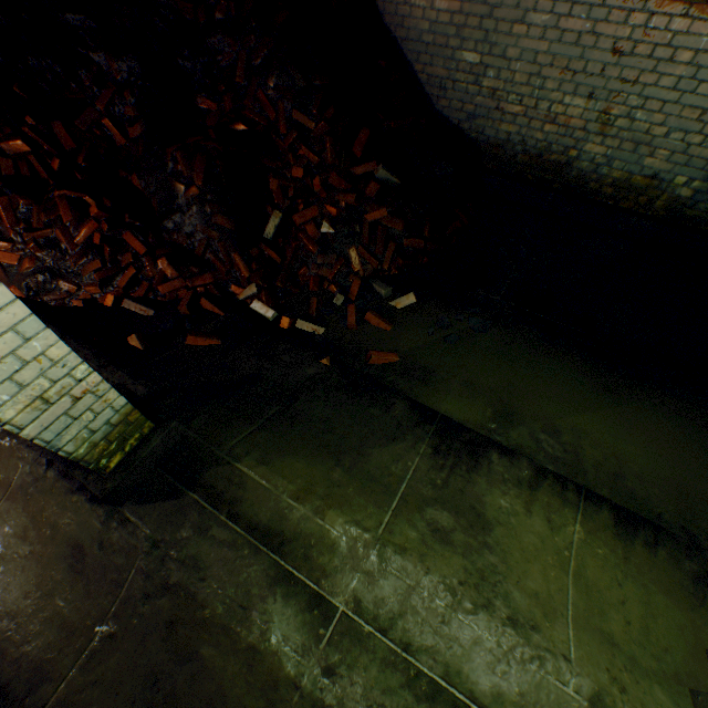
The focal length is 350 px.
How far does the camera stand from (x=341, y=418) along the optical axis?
10.3 feet

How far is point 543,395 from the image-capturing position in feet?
11.4

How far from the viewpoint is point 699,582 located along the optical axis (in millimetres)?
2484

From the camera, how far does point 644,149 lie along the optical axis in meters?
3.59

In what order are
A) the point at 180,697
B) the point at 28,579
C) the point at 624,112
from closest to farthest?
the point at 180,697
the point at 28,579
the point at 624,112

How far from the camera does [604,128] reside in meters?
3.63

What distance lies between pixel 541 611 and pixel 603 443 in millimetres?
1674

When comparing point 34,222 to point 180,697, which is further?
point 34,222

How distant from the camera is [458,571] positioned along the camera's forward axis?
229cm

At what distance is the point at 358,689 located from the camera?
1914 mm

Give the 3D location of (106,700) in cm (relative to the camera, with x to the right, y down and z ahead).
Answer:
(-147, 206, 210)

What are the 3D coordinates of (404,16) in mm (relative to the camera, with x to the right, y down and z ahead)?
(544, -3651, 3824)

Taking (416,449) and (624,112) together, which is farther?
(624,112)

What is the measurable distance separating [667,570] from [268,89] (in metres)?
5.48

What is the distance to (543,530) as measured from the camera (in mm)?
2641

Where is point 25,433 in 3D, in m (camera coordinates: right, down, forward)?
(-1.61, 0.39, 1.74)

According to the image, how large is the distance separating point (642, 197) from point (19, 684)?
6.64 metres

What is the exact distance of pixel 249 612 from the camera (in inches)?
82.7

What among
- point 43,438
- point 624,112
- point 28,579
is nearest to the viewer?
point 43,438

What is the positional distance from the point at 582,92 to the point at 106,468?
5.27 meters

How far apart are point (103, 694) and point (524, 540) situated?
9.40 feet

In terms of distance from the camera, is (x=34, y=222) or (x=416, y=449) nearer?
(x=416, y=449)

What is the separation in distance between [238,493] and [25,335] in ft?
5.07
